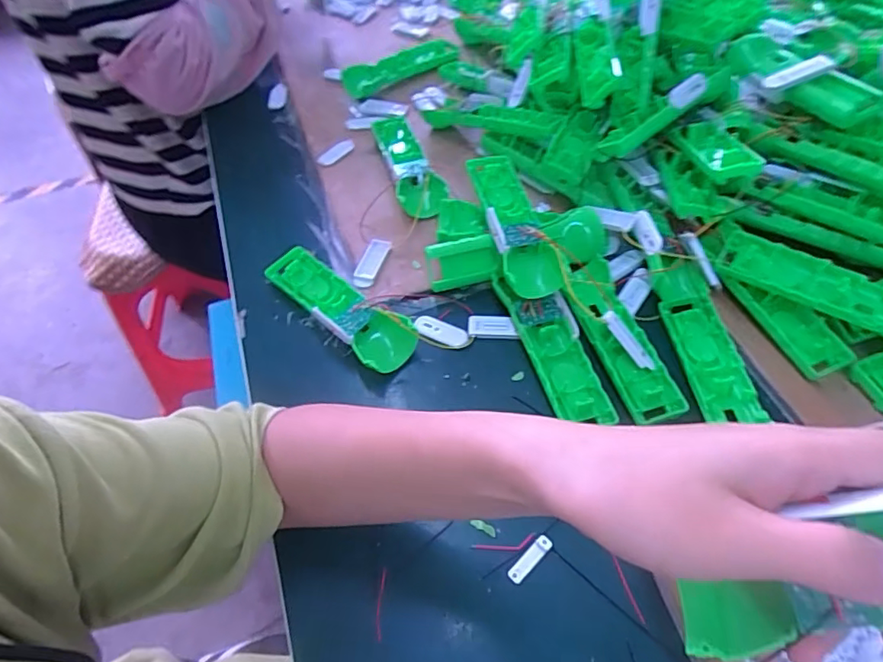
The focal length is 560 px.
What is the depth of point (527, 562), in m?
0.376
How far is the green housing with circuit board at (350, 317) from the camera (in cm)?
49.6
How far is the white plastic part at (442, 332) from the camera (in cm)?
49.2
